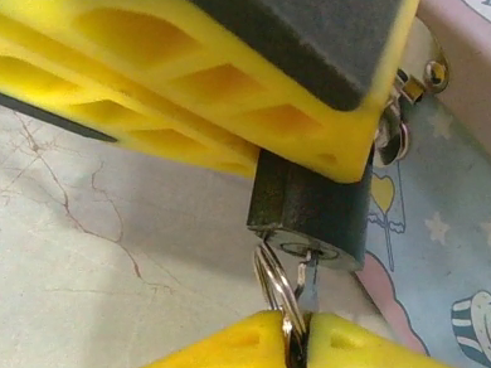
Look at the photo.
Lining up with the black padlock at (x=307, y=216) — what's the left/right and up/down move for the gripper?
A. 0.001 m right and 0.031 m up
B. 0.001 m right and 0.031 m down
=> A
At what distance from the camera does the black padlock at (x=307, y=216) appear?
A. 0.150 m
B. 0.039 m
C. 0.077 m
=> C
